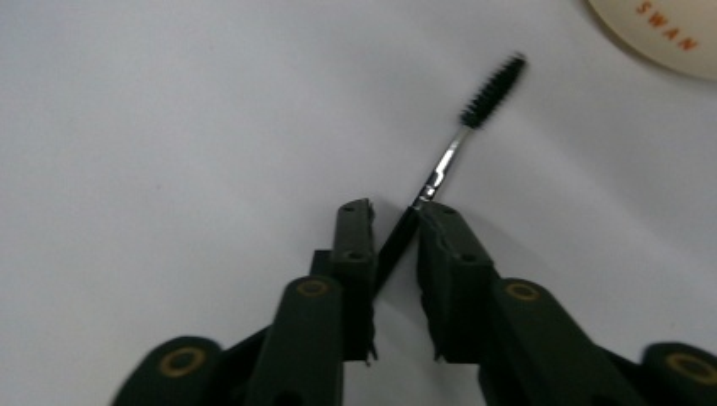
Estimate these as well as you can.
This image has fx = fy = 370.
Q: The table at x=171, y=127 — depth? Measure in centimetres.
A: Roughly 11.8 centimetres.
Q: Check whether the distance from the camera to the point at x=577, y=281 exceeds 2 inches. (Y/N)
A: Y.
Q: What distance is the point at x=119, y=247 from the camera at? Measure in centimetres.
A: The camera is 11.6 centimetres from the point at x=119, y=247.
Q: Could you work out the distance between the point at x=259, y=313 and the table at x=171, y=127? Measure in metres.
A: That's roughly 0.066 metres.
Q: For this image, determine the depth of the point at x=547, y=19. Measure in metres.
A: It's 0.115 metres away.
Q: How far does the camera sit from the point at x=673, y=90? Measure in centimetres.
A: It's about 11.2 centimetres away.
